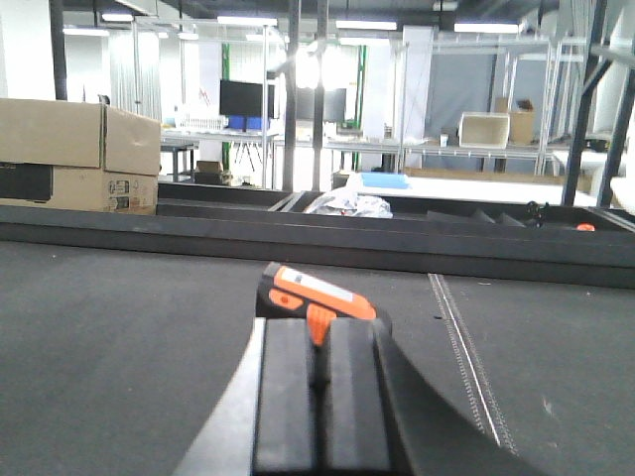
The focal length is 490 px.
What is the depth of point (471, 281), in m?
0.92
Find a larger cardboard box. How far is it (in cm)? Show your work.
Location: (71, 156)
Edge pixels: (75, 210), (81, 104)
Apparent size = √((81 − 75)² + (210 − 104)²) = 106 px
True size ≈ 22.0 cm
Depth = focal length × true size ÷ apparent size = 490 × 22.0 ÷ 106 = 101.7 cm
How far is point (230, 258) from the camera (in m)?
0.99
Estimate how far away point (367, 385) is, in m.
0.09
